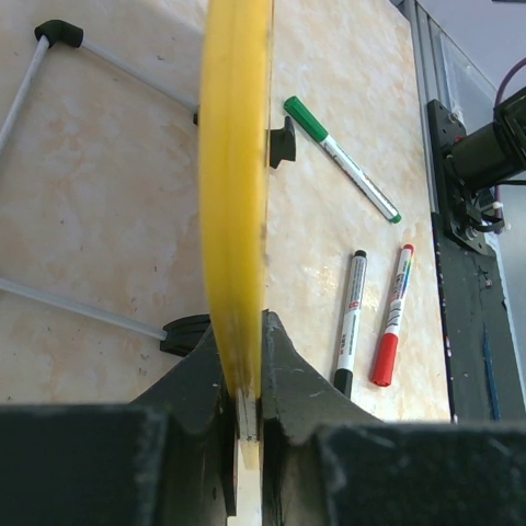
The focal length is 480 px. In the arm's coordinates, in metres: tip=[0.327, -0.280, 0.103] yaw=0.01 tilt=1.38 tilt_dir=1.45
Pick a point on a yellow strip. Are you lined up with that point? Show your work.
Yellow strip: pixel (237, 43)
Going straight down, the gripper lands at: (132, 379)
Error right in the picture ≈ -0.059 m (as if seen from straight overhead; perspective puts the point's pixel right of the landing spot)
Error up in the picture ≈ 0.001 m
Picture right, in the arm's axes = (cos(yaw), sin(yaw)) = (cos(0.01), sin(0.01)) = (1.000, 0.010)
Picture up, in the arm's axes = (-sin(yaw), cos(yaw)) = (-0.010, 1.000)
Move = error right × picture right + error up × picture up = -0.059 × (1.000, 0.010) + 0.001 × (-0.010, 1.000) = (-0.059, 0.000) m
Goal = tip + move = (0.327, -0.280) + (-0.059, 0.000) = (0.268, -0.280) m
Length of the move = √((-0.059)² + 0.000²) = 0.059 m
Lined up (within 0.02 m)? 0.059 ≥ 0.02, so no
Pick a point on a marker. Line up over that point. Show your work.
Marker: pixel (295, 109)
Going straight down, the gripper lands at: (132, 379)
Error right in the picture ≈ 0.105 m
Error up in the picture ≈ 0.223 m
Picture right, in the arm's axes = (cos(yaw), sin(yaw)) = (cos(0.01), sin(0.01)) = (1.000, 0.010)
Picture up, in the arm's axes = (-sin(yaw), cos(yaw)) = (-0.010, 1.000)
Move = error right × picture right + error up × picture up = 0.105 × (1.000, 0.010) + 0.223 × (-0.010, 1.000) = (0.103, 0.224) m
Goal = tip + move = (0.327, -0.280) + (0.103, 0.224) = (0.430, -0.056) m
Length of the move = √(0.103² + 0.224²) = 0.247 m
Lined up already (within 0.02 m)? 0.247 ≥ 0.02, so no
